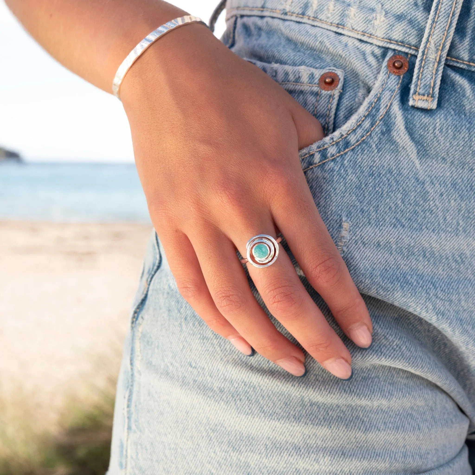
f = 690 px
Could you estimate how far the silver ring is from the camera, in mm? No need to be exact.
=> 300 mm from the camera.
Determine the distance from the silver ring located at 261,250 to the hammered bracelet located at 146,45. I need it in mm. No need to be exact.
=> The distance is about 115 mm.
So how far away from us is the hammered bracelet located at 146,45 in this picture, in mm? No need to be exact.
=> The camera is 328 mm from the hammered bracelet located at 146,45.
